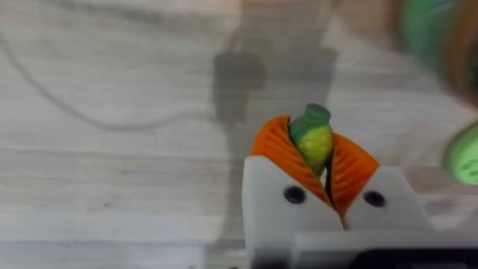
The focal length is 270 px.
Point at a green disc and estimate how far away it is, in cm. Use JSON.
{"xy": [461, 154], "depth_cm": 31.0}
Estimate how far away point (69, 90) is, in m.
0.25
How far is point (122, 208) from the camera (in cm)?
31.6
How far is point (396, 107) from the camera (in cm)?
28.5
